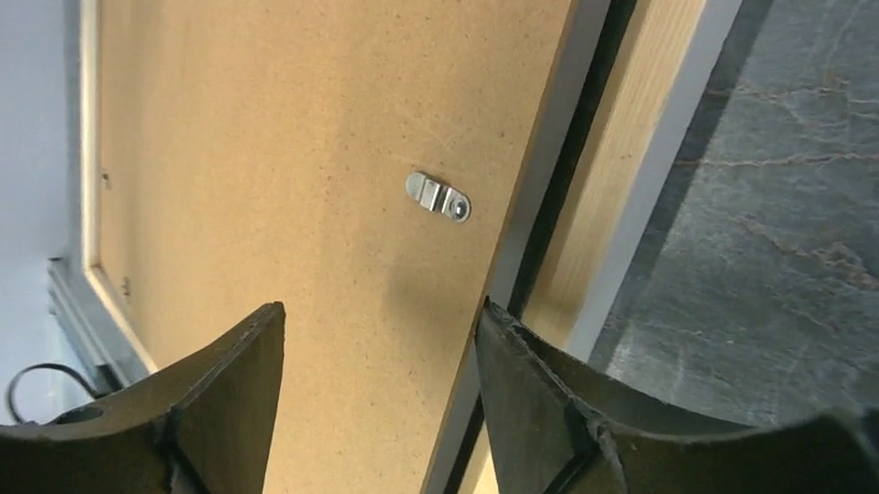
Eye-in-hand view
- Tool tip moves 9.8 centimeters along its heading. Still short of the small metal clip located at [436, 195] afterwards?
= no
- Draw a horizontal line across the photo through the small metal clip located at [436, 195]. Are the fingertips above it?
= no
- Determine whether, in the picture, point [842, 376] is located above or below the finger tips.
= below
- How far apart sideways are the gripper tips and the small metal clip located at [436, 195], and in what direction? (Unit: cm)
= right by 1.8
